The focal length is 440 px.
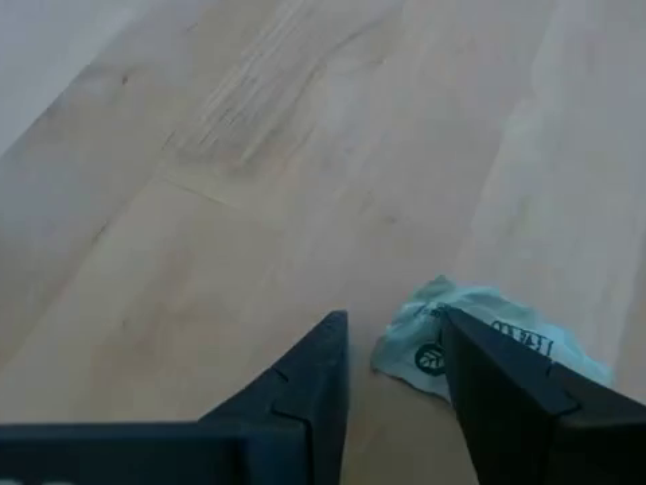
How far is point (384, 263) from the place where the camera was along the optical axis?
0.12 metres

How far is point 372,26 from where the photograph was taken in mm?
155

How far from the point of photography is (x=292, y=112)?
142mm

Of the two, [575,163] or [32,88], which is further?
[32,88]

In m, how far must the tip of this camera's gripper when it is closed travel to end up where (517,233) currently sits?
0.04

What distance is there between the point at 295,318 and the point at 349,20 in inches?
4.32

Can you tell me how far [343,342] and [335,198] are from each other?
0.05m

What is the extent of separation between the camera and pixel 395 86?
0.14m

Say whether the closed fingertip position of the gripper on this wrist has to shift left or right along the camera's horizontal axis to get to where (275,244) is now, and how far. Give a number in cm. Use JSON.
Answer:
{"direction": "left", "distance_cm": 3.1}

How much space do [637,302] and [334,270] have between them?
8.1 cm

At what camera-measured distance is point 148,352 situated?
0.11m

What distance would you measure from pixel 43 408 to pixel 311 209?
84 millimetres

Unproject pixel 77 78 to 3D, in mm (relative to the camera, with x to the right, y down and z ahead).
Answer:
(-84, -56, 154)

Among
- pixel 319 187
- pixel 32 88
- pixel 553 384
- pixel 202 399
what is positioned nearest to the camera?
pixel 553 384

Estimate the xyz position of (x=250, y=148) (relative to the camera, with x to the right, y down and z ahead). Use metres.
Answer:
(-0.022, -0.029, 0.137)

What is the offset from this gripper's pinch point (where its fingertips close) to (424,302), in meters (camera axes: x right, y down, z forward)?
(0.009, -0.005, 0.004)

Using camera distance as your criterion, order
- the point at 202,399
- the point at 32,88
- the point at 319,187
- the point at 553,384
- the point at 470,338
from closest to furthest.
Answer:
the point at 553,384, the point at 470,338, the point at 202,399, the point at 319,187, the point at 32,88

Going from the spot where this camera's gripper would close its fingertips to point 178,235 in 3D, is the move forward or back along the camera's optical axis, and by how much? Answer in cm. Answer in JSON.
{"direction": "forward", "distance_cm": 1.9}

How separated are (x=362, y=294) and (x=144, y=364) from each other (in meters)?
0.06

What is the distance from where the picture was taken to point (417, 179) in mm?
128

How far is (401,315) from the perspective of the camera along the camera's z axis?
0.11m

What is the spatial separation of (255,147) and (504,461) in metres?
0.11

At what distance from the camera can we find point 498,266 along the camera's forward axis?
0.380 ft

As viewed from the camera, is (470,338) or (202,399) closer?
(470,338)

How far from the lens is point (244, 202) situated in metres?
0.13

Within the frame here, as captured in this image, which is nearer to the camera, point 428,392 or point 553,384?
point 553,384

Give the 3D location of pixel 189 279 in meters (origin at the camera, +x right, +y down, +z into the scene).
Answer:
(-0.036, 0.010, 0.121)
